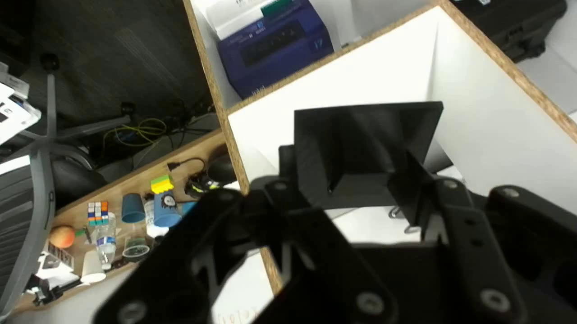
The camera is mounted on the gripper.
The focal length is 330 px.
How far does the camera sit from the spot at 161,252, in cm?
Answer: 8.9 centimetres
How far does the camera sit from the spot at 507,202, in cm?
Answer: 11.4 centimetres
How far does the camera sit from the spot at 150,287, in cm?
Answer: 7.8 centimetres
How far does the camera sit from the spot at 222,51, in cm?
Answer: 63.1 centimetres
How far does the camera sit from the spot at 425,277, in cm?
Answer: 8.5 centimetres
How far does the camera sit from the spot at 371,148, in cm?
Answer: 15.1 centimetres
